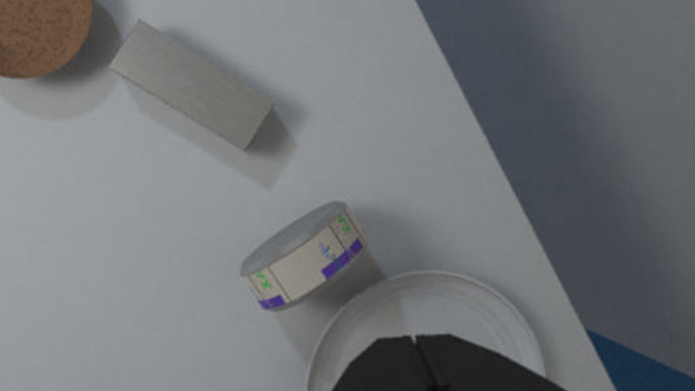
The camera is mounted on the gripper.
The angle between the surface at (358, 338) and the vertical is 88°.
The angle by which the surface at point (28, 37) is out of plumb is 90°.
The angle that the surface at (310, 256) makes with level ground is 4°.
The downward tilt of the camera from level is 79°.
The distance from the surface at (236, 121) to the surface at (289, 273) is 12 cm.
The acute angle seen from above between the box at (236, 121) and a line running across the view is 32°.
